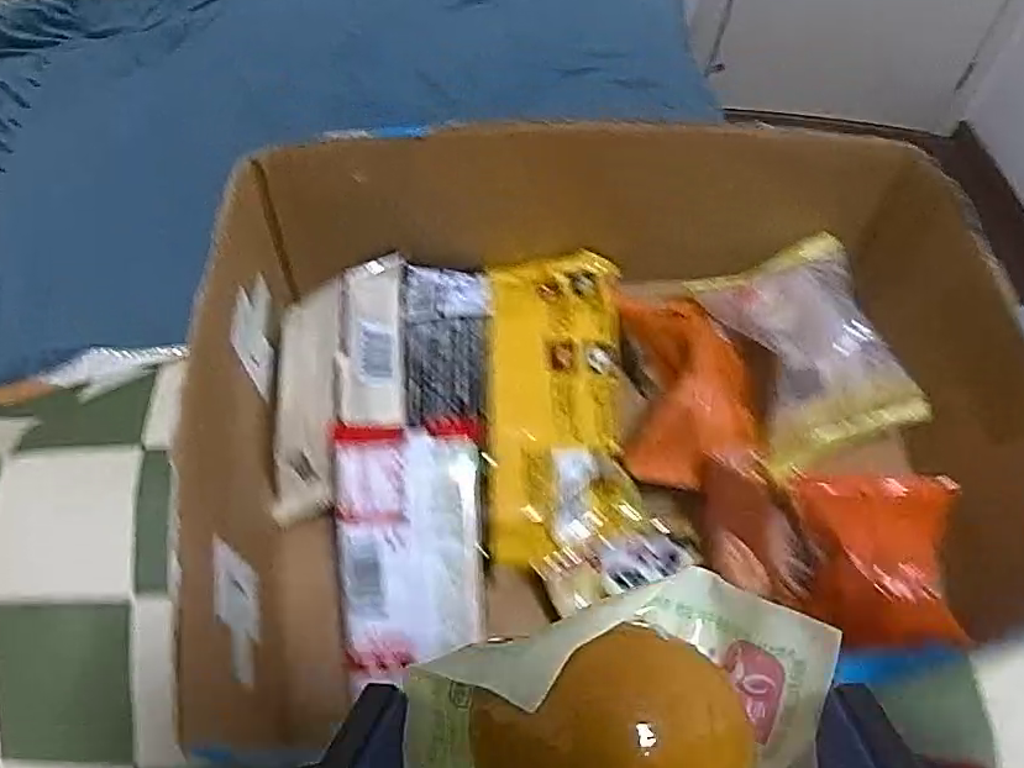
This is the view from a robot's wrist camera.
Prompt: Any idea how wide the yellow pack at pixel (555, 326) is (mm)? Answer in JSON.
Response: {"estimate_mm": 56}

Prompt: how far away is the cardboard box from the camera in this shot
[mm] Answer in JSON.
Response: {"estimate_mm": 358}

Prompt: How far away does the yellow pack at pixel (555, 326) sit from the point where this was shot (mm)? Answer in JSON.
Response: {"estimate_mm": 342}

